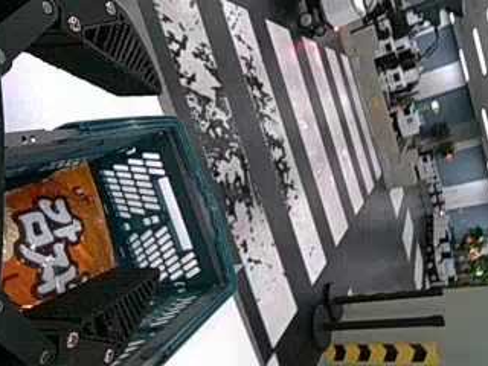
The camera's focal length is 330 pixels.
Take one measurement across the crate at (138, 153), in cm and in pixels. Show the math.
Physical size ≈ 20.5 cm
Edge pixels: (76, 124), (198, 329)
Size in the image = √((198 - 76)² + (329 - 124)²) = 239 px
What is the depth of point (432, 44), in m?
10.75
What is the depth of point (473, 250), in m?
9.29
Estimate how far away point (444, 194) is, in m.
12.57
